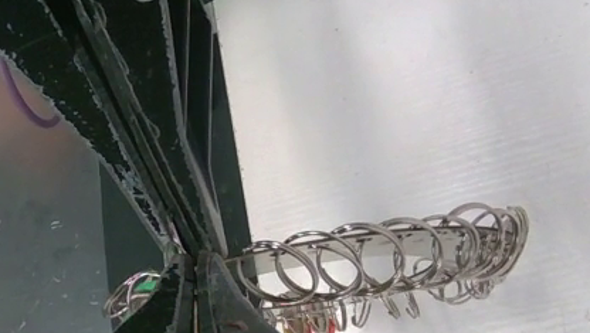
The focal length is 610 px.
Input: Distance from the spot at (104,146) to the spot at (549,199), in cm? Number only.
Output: 29.2
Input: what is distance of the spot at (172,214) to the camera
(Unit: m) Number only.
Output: 0.162
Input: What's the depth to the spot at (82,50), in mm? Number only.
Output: 140
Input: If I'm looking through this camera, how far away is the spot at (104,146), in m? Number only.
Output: 0.152
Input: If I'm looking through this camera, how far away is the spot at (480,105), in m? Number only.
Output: 0.400
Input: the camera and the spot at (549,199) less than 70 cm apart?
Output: Yep.
